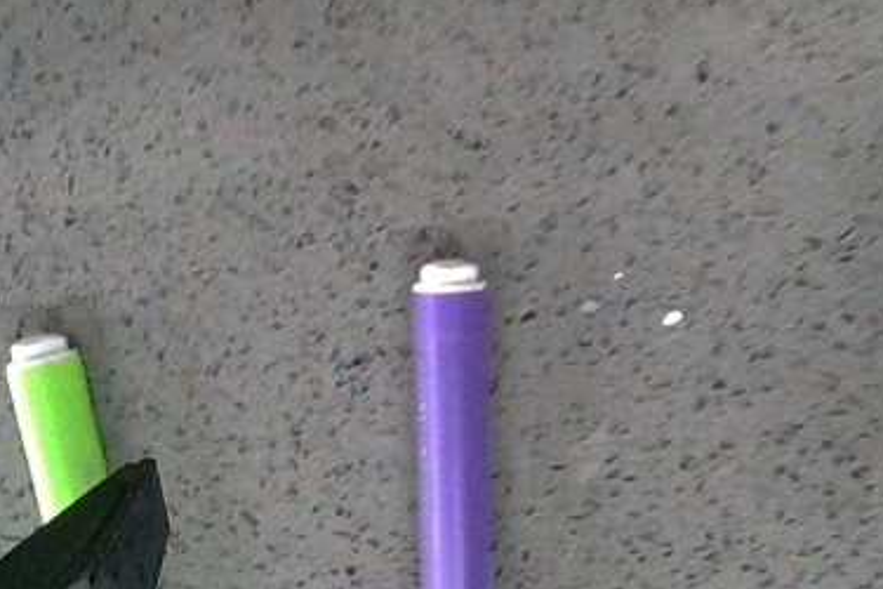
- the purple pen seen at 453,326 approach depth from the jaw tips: 0.089 metres.
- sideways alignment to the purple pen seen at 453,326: Left: 0.007 metres.
